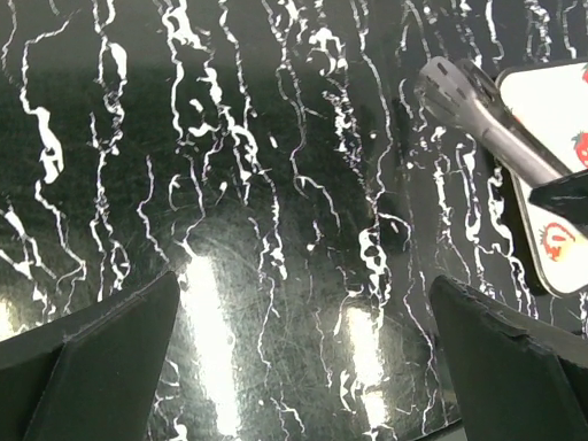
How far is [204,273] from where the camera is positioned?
0.350 metres

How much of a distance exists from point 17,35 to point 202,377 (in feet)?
0.913

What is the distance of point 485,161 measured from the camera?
481mm

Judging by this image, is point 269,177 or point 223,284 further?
point 269,177

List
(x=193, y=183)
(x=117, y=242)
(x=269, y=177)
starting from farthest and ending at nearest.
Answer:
(x=269, y=177), (x=193, y=183), (x=117, y=242)

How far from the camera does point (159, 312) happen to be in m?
0.133

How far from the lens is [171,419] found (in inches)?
12.96

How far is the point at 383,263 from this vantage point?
1.363 ft

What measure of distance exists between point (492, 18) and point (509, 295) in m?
0.317

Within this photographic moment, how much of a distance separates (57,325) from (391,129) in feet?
1.262

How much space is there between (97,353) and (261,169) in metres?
0.292

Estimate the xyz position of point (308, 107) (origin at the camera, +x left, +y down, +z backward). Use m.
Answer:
(-0.013, -0.101, -0.402)

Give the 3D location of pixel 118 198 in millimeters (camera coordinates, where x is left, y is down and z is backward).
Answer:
(128, -16, -332)

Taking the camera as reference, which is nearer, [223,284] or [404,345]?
[223,284]

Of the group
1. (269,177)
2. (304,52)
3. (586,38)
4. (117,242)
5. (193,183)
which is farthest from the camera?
(586,38)

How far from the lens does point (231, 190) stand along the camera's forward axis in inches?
14.41

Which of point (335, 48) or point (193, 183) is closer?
point (193, 183)

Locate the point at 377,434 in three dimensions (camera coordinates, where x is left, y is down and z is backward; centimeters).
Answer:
(-7.5, 19.2, -39.4)

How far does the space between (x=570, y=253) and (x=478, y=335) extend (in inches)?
19.21

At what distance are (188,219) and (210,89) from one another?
109 millimetres

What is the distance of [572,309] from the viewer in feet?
1.682

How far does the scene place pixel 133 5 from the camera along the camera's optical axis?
35.1 centimetres

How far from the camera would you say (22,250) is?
11.99 inches
